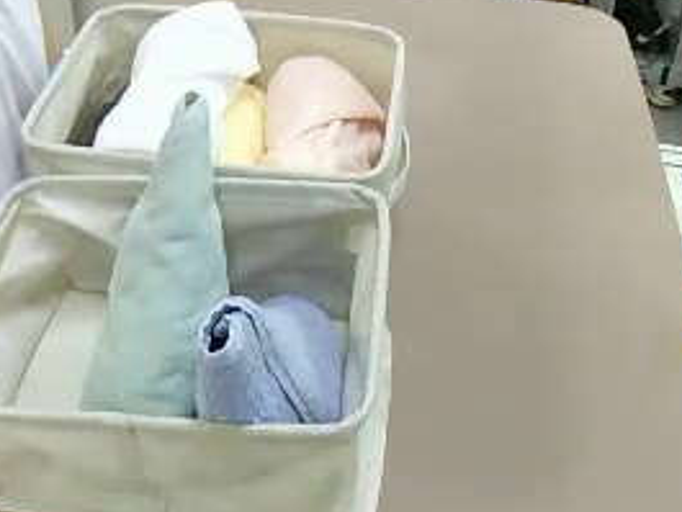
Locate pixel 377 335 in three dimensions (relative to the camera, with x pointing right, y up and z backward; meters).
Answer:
(0.021, -0.047, -0.547)

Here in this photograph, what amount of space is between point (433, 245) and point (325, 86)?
0.166 metres

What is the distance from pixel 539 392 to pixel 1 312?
0.408 metres

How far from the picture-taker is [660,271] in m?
0.800

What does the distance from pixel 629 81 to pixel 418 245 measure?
0.402 meters

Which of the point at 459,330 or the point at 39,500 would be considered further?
the point at 459,330

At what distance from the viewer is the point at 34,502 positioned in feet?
1.902

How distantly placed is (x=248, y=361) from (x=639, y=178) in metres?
0.566

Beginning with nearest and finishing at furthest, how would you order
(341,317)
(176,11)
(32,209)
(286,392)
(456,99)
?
(286,392) → (32,209) → (341,317) → (176,11) → (456,99)

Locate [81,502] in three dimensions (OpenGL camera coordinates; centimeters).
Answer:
(-16.7, -15.8, -57.0)

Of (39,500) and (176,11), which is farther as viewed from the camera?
(176,11)

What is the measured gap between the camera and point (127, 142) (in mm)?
679

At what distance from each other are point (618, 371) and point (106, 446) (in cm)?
40.6

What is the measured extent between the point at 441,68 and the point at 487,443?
1.632 ft

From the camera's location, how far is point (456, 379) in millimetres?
699

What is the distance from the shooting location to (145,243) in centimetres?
57.9

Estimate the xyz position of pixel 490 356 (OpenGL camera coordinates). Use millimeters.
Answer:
(117, -77, -718)

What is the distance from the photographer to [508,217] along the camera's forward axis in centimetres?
84.0

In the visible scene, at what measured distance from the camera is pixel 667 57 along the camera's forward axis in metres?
2.625

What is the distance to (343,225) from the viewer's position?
662 mm

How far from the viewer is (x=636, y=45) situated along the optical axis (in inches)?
103.73

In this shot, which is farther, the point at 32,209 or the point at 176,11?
the point at 176,11

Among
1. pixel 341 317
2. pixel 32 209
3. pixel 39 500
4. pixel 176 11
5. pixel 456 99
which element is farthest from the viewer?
pixel 456 99
